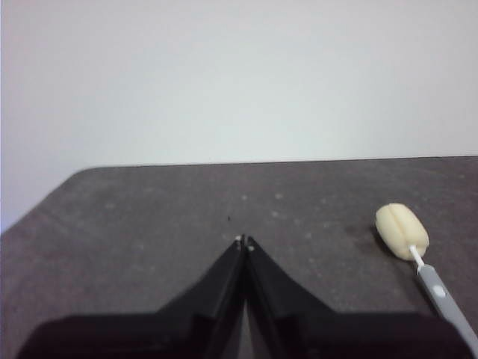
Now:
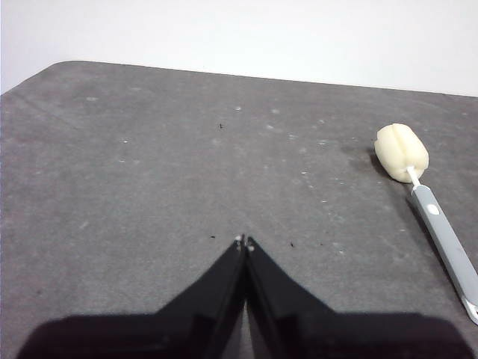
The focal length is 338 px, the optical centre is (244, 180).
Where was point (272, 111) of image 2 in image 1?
[276, 196]
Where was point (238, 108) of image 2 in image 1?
[244, 198]
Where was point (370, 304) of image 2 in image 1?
out of view
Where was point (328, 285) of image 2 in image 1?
out of view
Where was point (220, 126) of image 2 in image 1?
[228, 218]
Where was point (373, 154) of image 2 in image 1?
[376, 233]
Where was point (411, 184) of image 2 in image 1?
[416, 263]
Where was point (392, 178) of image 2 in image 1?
[397, 257]
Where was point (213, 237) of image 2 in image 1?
hidden
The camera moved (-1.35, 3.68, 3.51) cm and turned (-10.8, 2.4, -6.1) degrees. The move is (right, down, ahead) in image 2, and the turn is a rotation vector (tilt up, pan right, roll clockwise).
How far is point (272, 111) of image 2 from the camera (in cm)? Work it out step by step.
Match in image 1: (276, 196)
Lens distortion: small
Without the rotation = (276, 196) rotated by (10.8, -2.4, 6.1) degrees = (263, 135)
Disparity in y = 135 - 111 = 24 px
Pixels from centre = 135 - 180 = -45 px
Depth = (focal length * move down - pixels from centre * move ahead) / disparity = (338 * 3.68 - (-45) * 3.51) / 24 = (1243.84 - (-157.95)) / 24 = 1401.79 / 24 = 58.4 cm
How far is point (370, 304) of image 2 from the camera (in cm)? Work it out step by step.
Match in image 1: out of view, so can't triangulate
Estimated depth ~ 26.1 cm
